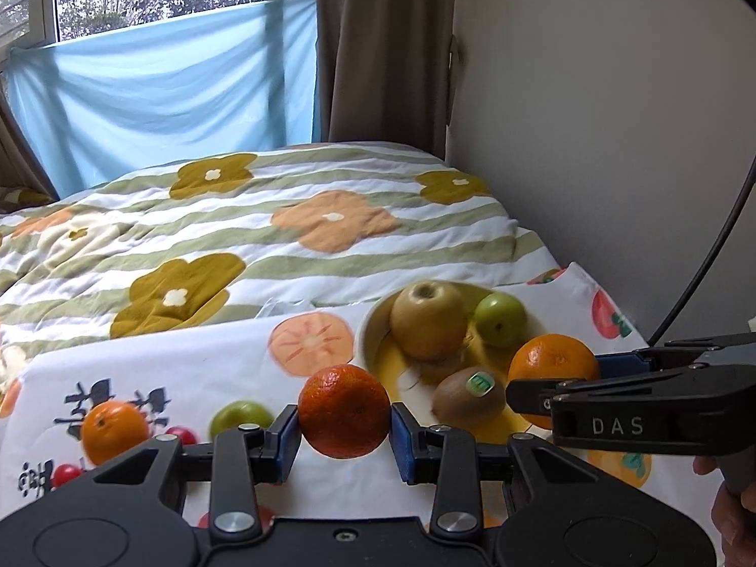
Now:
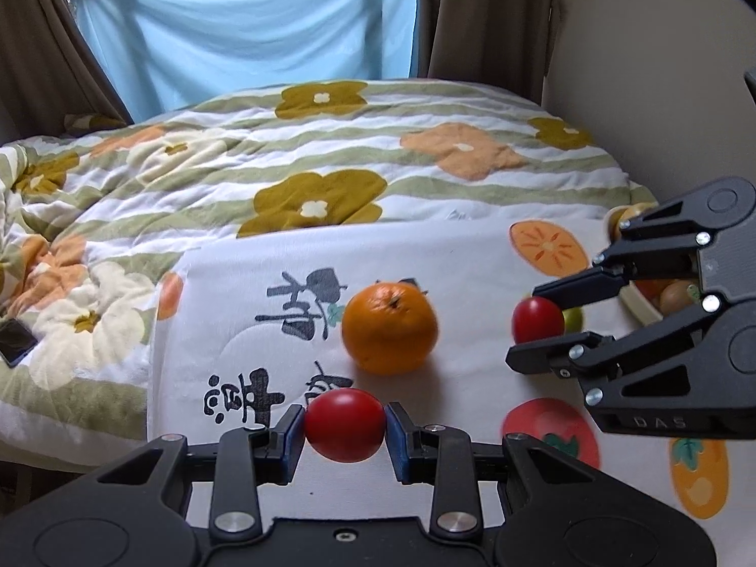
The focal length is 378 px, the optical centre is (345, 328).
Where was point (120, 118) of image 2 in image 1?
[45, 193]
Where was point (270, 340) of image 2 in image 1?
[58, 439]
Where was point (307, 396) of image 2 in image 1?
hidden
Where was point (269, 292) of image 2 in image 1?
[67, 399]
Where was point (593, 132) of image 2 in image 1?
[492, 177]
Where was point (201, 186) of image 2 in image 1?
[92, 274]
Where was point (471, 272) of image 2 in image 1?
[214, 380]
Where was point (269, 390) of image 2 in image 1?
[53, 475]
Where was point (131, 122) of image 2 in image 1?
[55, 197]
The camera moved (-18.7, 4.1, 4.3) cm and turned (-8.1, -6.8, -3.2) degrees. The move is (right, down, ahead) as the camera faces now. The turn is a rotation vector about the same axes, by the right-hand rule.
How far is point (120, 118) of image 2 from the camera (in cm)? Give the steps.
Match in image 1: (45, 193)
Lens distortion: too large to triangulate
Depth ≈ 115.4 cm
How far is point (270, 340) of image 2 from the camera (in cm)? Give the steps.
Match in image 1: (58, 439)
Lens distortion: too large to triangulate
Depth ≈ 26.6 cm
